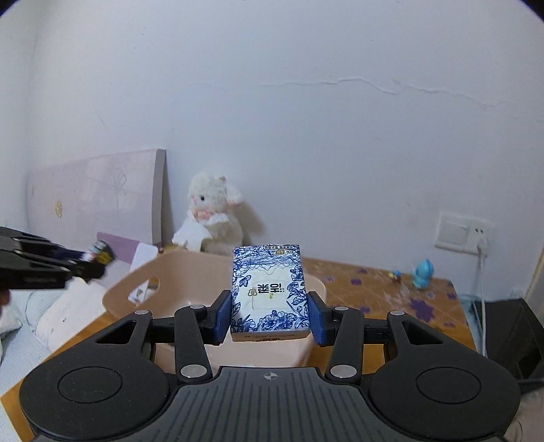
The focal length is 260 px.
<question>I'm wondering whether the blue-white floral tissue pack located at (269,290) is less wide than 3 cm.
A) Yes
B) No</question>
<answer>B)</answer>
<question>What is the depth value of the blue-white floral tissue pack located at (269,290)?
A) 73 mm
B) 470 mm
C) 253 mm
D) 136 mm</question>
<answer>D)</answer>
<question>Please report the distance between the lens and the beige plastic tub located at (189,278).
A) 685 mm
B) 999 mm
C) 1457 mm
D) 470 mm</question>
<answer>D)</answer>
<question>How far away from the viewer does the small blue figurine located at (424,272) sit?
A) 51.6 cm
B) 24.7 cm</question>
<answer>A)</answer>
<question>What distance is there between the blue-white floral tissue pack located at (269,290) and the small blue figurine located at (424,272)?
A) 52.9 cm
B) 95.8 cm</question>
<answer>A)</answer>
